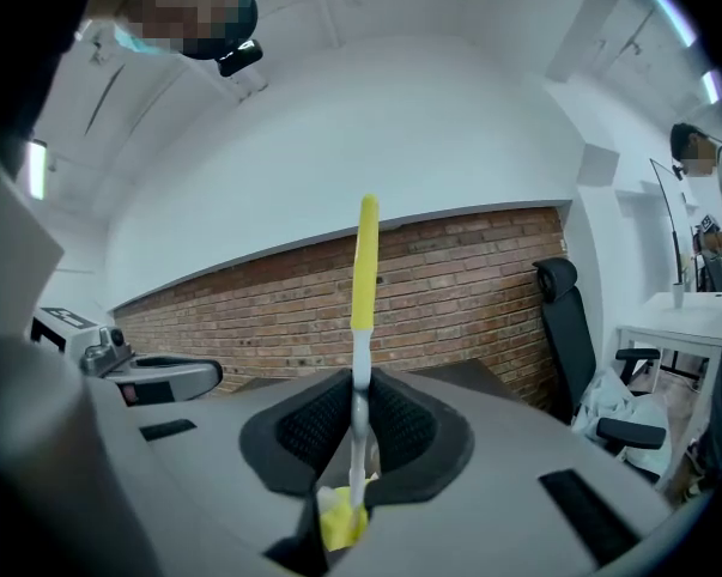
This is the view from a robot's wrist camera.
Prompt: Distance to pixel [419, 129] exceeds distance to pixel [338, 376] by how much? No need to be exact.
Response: About 21 in

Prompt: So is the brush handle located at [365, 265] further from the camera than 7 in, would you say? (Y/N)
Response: N

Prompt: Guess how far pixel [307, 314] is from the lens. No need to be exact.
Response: About 35 in

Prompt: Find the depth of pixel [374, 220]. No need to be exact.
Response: About 4 in

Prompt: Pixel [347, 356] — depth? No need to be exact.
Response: About 33 in

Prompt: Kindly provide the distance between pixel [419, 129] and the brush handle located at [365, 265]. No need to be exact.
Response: About 37 in

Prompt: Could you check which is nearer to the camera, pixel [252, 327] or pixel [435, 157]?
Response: Pixel [435, 157]

